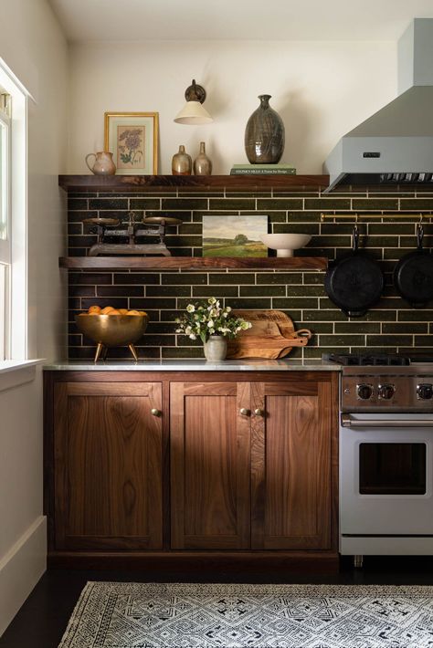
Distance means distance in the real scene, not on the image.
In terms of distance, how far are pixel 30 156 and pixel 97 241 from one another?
2.45ft

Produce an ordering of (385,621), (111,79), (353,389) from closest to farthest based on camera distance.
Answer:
(385,621), (353,389), (111,79)

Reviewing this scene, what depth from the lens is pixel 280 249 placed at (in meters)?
3.47

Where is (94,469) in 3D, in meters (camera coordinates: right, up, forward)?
(-0.56, -0.67, 3.11)

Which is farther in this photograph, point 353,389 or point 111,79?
point 111,79

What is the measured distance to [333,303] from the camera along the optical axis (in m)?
3.67

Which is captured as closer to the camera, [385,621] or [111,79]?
[385,621]

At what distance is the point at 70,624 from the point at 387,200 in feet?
8.49

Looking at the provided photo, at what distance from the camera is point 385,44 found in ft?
12.0

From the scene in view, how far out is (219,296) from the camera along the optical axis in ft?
12.1

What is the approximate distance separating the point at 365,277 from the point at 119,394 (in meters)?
1.45

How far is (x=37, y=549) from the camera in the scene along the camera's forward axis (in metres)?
2.96

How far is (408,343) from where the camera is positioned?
369 centimetres

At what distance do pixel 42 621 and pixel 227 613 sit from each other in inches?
27.7

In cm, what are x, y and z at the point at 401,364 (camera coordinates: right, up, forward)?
(85, -19, 313)

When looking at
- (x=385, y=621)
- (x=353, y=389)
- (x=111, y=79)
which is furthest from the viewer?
(x=111, y=79)

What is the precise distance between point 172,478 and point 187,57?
7.29ft

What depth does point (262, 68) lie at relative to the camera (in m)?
3.67

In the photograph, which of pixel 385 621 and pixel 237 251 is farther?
pixel 237 251

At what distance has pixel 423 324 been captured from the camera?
12.1ft

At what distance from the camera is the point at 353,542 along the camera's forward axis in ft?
10.1

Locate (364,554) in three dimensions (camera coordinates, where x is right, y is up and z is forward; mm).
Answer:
(670, -1048, 3082)

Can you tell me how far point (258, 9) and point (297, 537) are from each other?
8.22 ft
